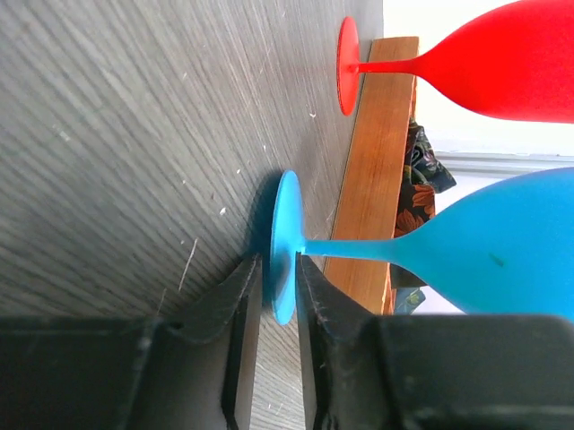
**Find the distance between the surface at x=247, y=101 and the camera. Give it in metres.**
0.137 metres, roughly.

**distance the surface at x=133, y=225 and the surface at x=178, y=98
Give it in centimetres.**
They're about 3.8 centimetres apart.

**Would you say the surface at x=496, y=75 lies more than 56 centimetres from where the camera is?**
No.

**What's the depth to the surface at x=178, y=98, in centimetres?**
Approximately 9.9 centimetres.

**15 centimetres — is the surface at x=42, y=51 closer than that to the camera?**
Yes.

